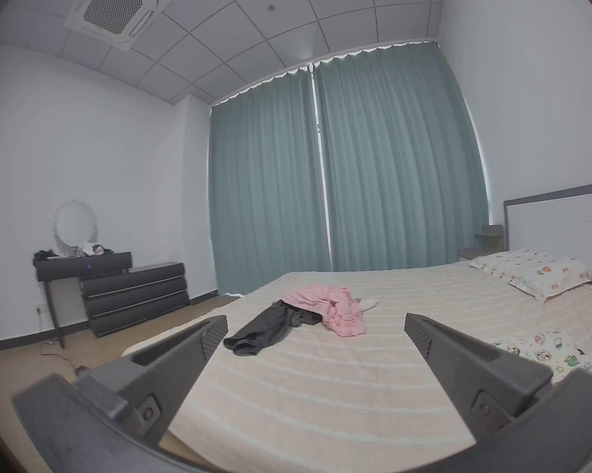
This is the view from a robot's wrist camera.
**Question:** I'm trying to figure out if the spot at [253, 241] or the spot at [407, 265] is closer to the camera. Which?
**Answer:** spot at [407, 265]

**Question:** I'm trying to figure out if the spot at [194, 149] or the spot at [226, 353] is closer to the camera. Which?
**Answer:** spot at [226, 353]

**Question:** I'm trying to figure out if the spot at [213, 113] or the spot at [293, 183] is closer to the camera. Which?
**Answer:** spot at [293, 183]

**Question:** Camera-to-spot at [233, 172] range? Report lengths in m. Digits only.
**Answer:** 2.36

